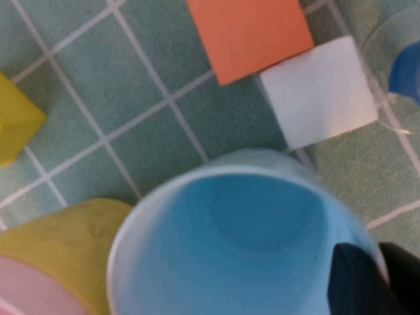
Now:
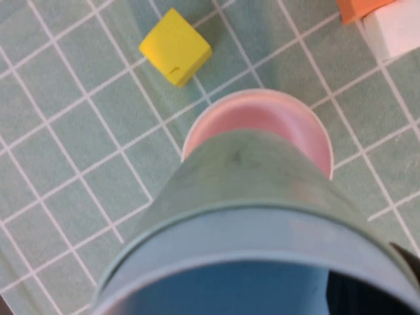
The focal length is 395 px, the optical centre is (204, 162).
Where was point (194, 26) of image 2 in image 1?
[16, 79]
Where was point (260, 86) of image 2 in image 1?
[119, 166]
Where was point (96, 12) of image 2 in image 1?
out of view
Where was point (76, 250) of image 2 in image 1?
out of view
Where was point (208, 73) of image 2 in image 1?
[43, 145]
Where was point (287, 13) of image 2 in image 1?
[149, 60]
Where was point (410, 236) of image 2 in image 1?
out of view
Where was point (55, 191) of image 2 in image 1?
out of view
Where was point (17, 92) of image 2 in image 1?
out of view
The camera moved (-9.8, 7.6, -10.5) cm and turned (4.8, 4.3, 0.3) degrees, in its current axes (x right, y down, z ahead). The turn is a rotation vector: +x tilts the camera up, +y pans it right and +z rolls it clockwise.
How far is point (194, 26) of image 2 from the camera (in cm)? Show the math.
In image 1: (16, 79)
Lens distortion: small
With the camera's turn undone = (16, 79) rotated by (-4.8, -4.3, -0.3) degrees = (-19, 112)
Disparity in x = -19 - 194 = -213 px
Pixels from centre = -19 - 204 = -223 px
Depth = (focal length * move right - pixels from centre * move ahead) / disparity = (395 * (-9.8) - (-223) * (-10.5)) / (-213) = (-3871 - 2341.5) / (-213) = -6212.5 / (-213) = 29.2 cm
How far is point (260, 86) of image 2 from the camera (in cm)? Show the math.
In image 1: (119, 166)
Lens distortion: small
With the camera's turn undone = (119, 166) rotated by (-4.8, -4.3, -0.3) degrees = (87, 200)
Disparity in x = 87 - 260 = -173 px
Pixels from centre = 87 - 204 = -117 px
Depth = (focal length * move right - pixels from centre * move ahead) / disparity = (395 * (-9.8) - (-117) * (-10.5)) / (-173) = (-3871 - 1228.5) / (-173) = -5099.5 / (-173) = 29.5 cm
